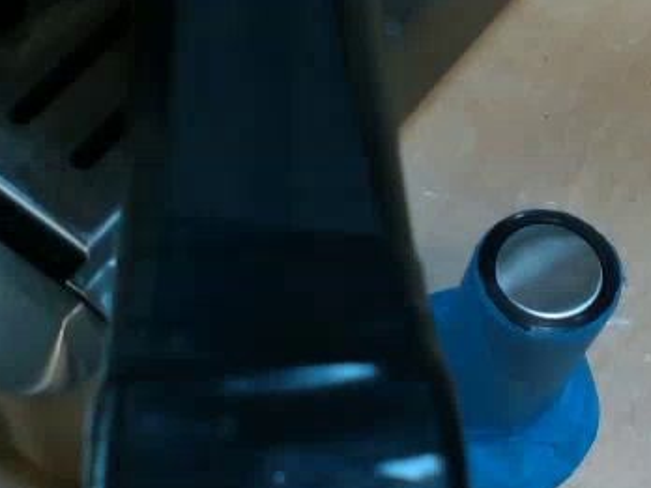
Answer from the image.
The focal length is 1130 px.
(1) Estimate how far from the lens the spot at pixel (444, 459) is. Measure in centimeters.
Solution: 8.1 cm
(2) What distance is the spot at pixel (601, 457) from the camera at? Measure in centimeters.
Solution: 25.7 cm
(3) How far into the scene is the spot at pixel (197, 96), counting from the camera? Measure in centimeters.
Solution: 9.7 cm
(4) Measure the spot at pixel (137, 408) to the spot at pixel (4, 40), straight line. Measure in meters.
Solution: 0.170 m
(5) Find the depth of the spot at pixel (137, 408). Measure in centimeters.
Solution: 8.1 cm
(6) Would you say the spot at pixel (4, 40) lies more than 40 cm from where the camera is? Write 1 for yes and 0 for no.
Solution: 0
